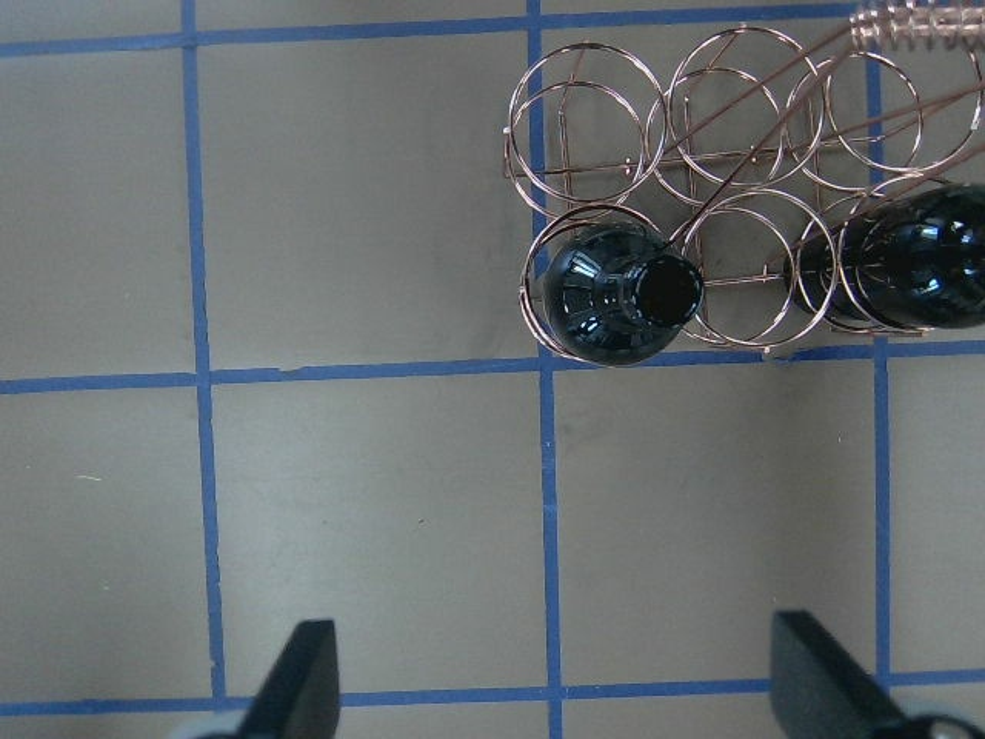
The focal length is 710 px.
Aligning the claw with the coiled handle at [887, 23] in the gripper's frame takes 9.1 centimeters to the right and 14.7 centimeters up.
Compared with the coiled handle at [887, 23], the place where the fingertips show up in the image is lower.
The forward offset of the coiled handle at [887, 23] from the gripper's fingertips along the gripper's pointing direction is 3.9 centimeters.
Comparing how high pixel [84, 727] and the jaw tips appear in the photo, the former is lower.
